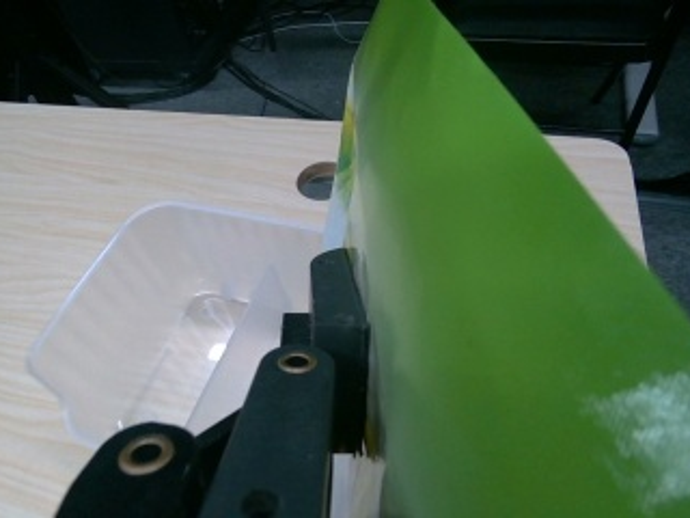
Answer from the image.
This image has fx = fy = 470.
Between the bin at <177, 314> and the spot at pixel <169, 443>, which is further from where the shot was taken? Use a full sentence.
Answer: Between the spot at pixel <169, 443> and the bin at <177, 314>, the one lying at greater depth is the bin at <177, 314>.
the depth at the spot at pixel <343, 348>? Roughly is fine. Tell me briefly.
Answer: The spot at pixel <343, 348> sits 82 millimeters from the camera.
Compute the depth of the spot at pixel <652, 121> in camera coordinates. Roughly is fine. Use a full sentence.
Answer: From where the picture was taken, the spot at pixel <652, 121> is about 1285 millimeters away.
